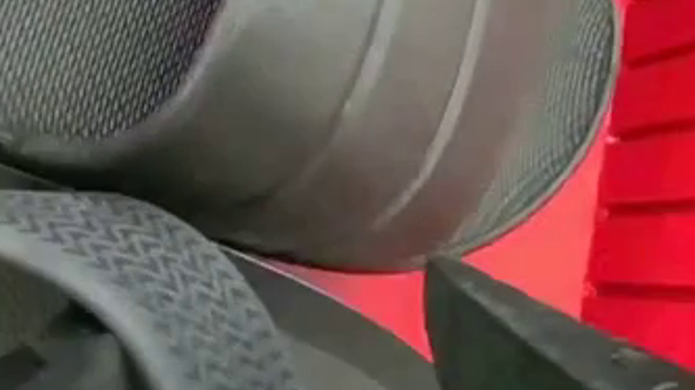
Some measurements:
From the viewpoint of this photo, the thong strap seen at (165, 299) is 8 centimetres away.
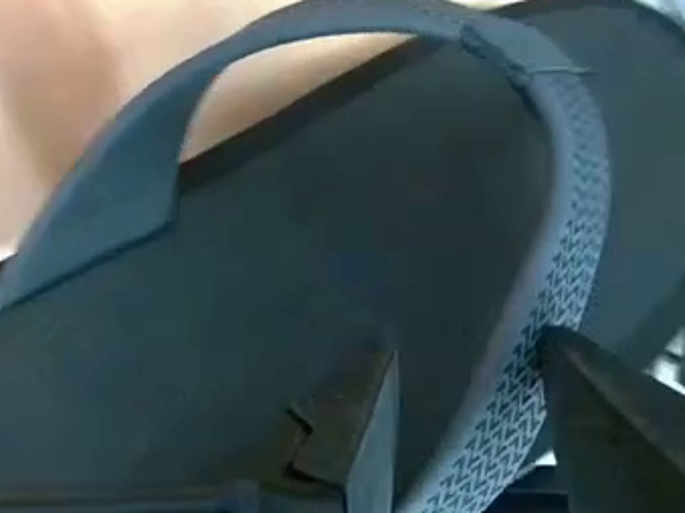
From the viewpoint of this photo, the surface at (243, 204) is 14 centimetres away.
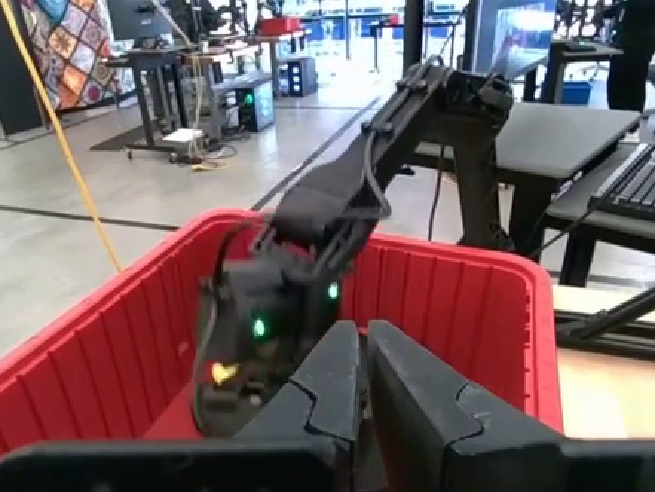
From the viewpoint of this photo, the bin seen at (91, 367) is 45 centimetres away.
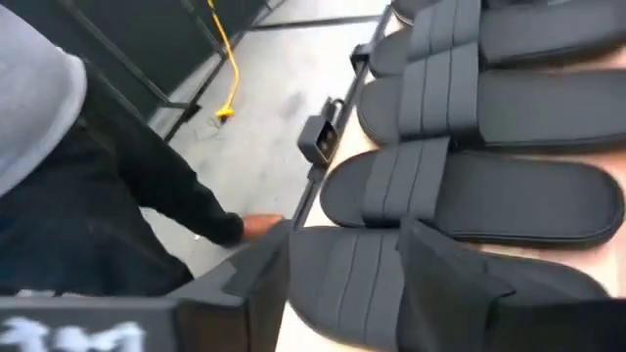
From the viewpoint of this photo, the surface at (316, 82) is 185 centimetres away.
